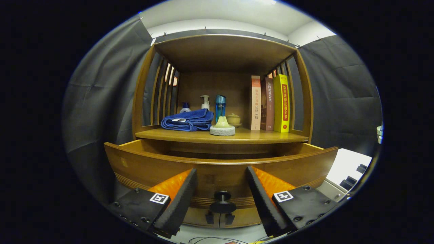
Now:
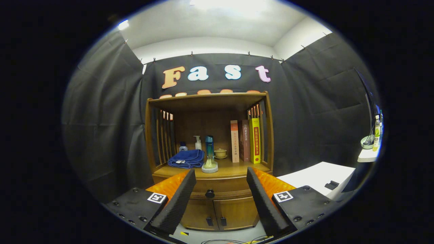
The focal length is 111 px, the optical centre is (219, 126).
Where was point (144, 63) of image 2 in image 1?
[154, 37]
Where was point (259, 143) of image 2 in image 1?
[289, 105]
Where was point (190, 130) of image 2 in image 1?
[197, 91]
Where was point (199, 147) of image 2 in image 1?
[207, 108]
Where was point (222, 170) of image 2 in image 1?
[239, 135]
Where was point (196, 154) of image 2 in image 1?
[203, 113]
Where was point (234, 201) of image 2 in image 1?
hidden
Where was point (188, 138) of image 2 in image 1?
[194, 100]
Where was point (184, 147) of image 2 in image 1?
[187, 109]
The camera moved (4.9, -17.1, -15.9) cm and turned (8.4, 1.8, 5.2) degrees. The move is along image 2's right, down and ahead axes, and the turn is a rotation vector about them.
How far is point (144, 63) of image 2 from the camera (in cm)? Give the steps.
Match in image 1: (154, 37)
Lens distortion: too large to triangulate
Depth by eye ≈ 127.5 cm
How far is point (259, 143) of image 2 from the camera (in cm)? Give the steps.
Match in image 1: (289, 105)
Lens distortion: too large to triangulate
Depth by eye ≈ 56.4 cm
